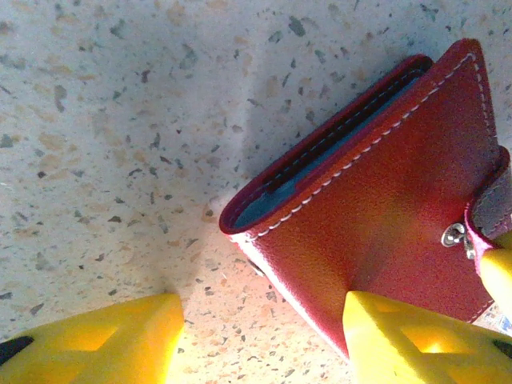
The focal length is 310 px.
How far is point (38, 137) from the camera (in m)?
0.064
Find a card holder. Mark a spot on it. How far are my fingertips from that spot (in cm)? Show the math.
Where the fingertips would meet: pixel (260, 305), depth ≈ 9.3 cm
Card holder: pixel (353, 211), depth ≈ 7.8 cm
Ahead = object depth − fingertip depth = 7.8 − 9.3 = -1.5 cm
Right of the fingertips ≈ 2.3 cm
Down from the fingertips ≈ -2.9 cm
Total distance = √(ahead² + right² + down²) = √((-1.5)² + 2.3² + (-2.9)²) = 4.0 cm
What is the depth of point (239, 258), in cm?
9.3
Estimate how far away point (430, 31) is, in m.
0.087
